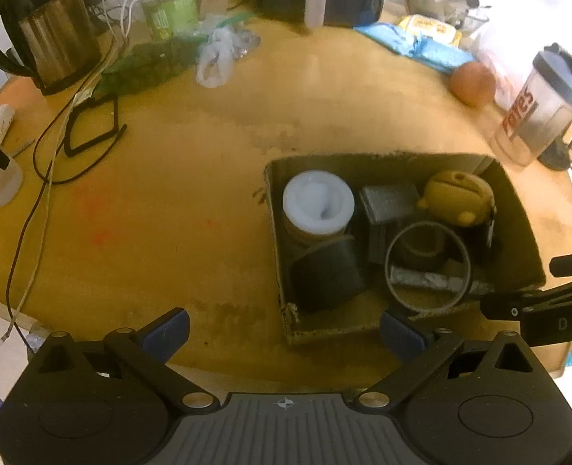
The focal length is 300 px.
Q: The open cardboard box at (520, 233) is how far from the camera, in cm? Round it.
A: Around 21 centimeters.
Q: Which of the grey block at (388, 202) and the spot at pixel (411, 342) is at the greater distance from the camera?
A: The grey block at (388, 202) is farther.
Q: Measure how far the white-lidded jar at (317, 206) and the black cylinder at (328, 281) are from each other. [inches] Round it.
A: My estimate is 2 inches.
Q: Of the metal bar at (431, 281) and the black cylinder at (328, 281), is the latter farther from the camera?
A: Nope
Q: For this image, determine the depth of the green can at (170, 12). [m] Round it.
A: Its depth is about 0.37 meters.
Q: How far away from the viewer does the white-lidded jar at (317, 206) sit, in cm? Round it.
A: It's about 22 centimeters away.
